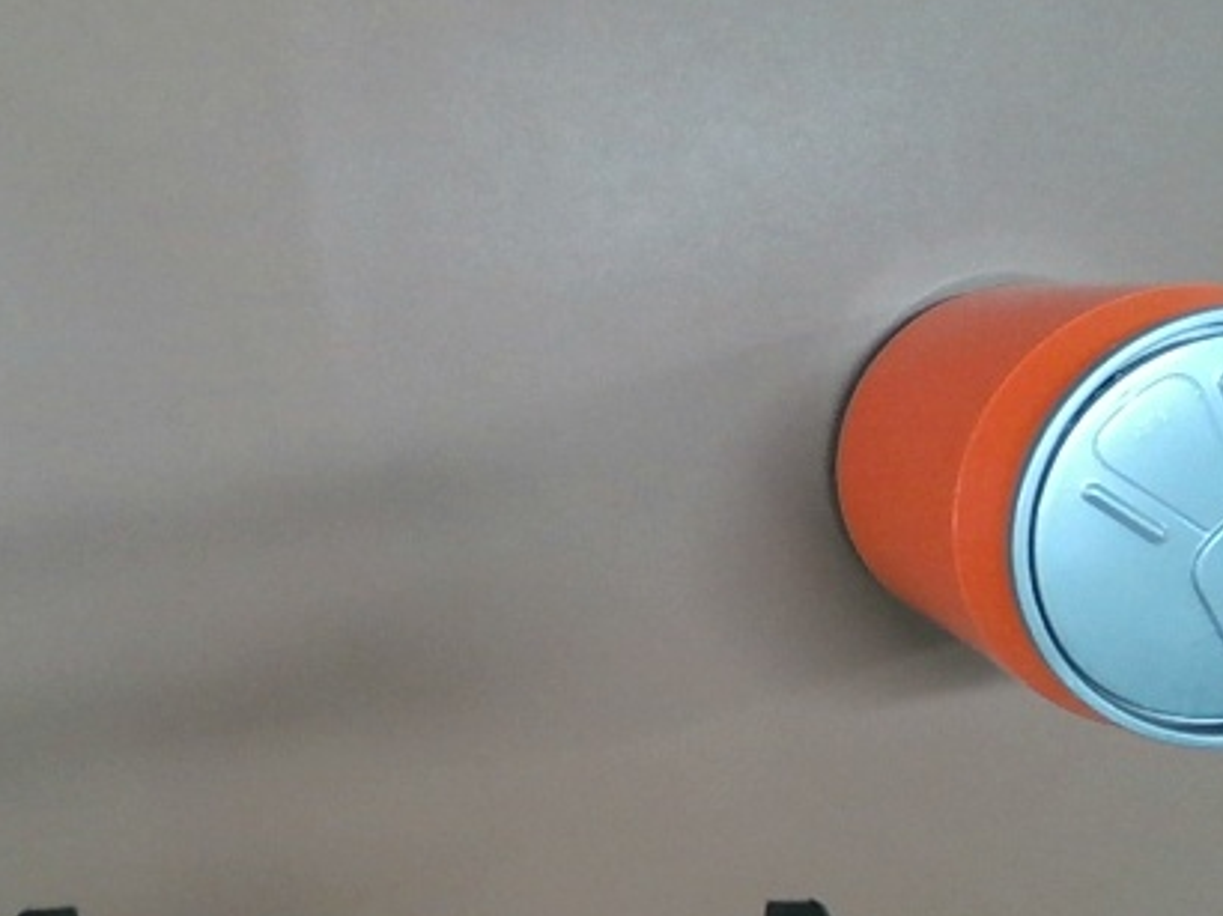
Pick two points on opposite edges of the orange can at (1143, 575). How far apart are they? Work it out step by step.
Real size ≈ 17.0 cm
Endpoints: (1143, 287), (1143, 732)
Size in pixels = 732 - 287 = 445 px
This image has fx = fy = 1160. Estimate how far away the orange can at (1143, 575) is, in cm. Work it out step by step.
Distance from the camera = focal length × real size / size in pixels = 1160 × 17.0 / 445 = 44.3 cm
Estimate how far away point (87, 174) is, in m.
0.601
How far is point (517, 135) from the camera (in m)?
0.595
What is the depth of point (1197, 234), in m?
0.600
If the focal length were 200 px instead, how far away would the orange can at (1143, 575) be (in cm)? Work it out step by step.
Distance from the camera = focal length × real size / size in pixels = 200 × 17.0 / 445 = 7.6 cm
